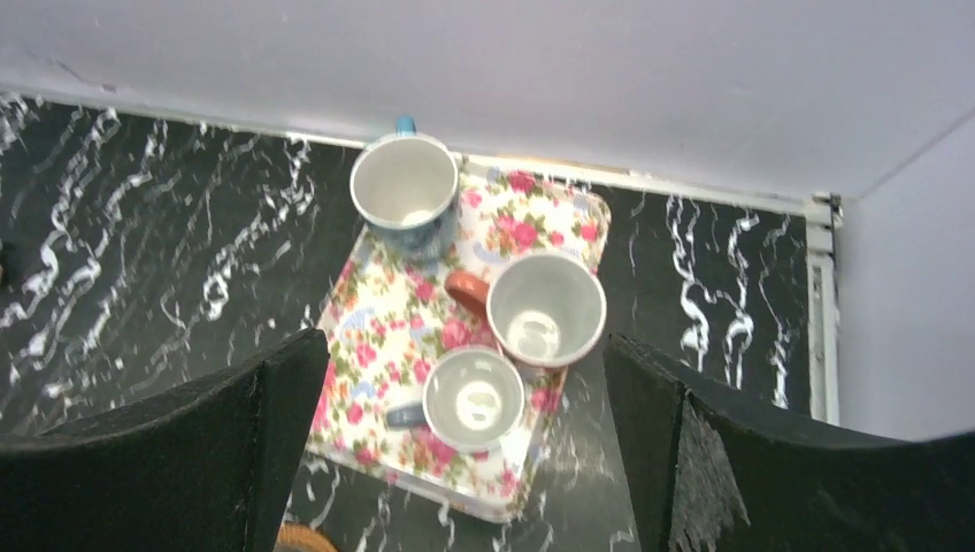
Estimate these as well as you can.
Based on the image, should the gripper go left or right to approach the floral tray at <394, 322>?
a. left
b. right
a
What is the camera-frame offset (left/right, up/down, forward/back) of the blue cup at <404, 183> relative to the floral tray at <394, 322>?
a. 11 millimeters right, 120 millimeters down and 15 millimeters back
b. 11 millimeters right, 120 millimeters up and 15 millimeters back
b
